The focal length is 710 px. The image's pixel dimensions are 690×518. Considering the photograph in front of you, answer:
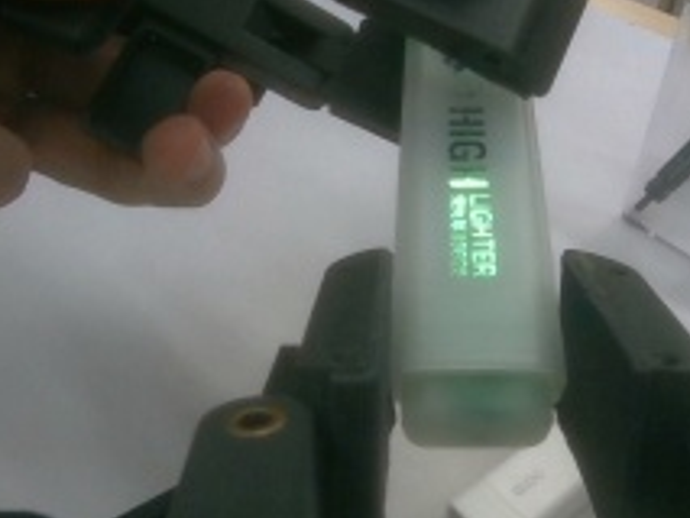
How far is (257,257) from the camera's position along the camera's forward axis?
0.933ft

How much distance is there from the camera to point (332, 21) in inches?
6.27

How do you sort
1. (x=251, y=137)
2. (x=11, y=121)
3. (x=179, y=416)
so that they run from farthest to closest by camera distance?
(x=251, y=137), (x=179, y=416), (x=11, y=121)

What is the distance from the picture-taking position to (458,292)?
0.272ft

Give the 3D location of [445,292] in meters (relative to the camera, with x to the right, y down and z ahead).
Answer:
(0.012, 0.004, 0.083)

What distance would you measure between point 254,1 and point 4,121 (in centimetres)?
6.5

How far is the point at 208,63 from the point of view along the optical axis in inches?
6.21

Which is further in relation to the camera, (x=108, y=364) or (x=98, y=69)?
(x=108, y=364)

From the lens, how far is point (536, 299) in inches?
3.28

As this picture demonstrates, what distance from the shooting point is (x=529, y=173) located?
3.75 inches

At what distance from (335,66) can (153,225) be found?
0.16 metres

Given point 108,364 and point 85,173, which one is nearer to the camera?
point 85,173

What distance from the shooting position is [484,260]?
86 millimetres

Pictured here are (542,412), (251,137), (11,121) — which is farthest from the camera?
(251,137)

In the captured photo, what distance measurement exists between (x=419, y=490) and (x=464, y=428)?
0.13 metres

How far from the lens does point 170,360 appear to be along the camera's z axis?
0.24 m

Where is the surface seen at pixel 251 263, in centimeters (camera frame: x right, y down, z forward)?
(-3.6, 0.2, 28.1)

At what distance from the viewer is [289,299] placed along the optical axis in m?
0.27

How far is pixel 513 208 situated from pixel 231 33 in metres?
0.09

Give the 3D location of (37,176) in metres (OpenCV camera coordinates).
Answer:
(-0.135, -0.036, 0.325)

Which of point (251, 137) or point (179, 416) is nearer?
point (179, 416)

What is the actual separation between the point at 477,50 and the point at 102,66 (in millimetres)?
95

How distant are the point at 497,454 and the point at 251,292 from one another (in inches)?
4.31
